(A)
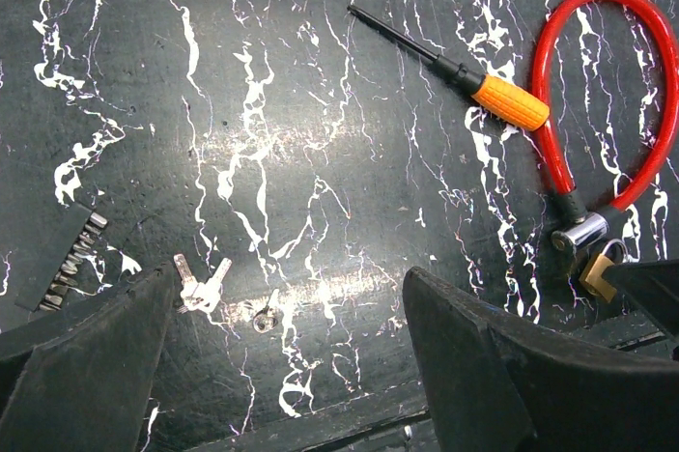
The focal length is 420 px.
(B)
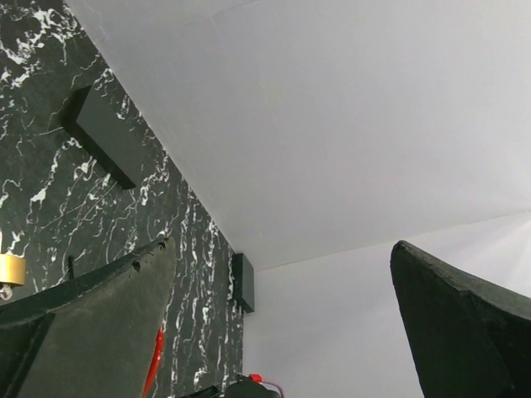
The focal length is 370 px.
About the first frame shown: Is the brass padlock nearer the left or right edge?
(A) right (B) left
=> A
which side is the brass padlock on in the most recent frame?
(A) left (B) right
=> A
